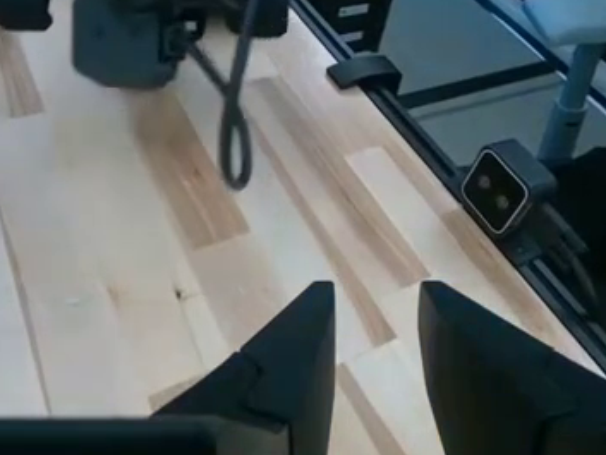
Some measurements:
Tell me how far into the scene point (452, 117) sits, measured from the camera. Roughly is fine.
183 cm

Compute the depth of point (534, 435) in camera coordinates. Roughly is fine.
6 cm

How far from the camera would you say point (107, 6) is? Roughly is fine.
30 cm

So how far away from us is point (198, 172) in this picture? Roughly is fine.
38 cm

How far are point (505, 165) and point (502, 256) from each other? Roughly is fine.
6 cm

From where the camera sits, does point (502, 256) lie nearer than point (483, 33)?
yes

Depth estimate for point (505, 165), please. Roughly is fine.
33 cm

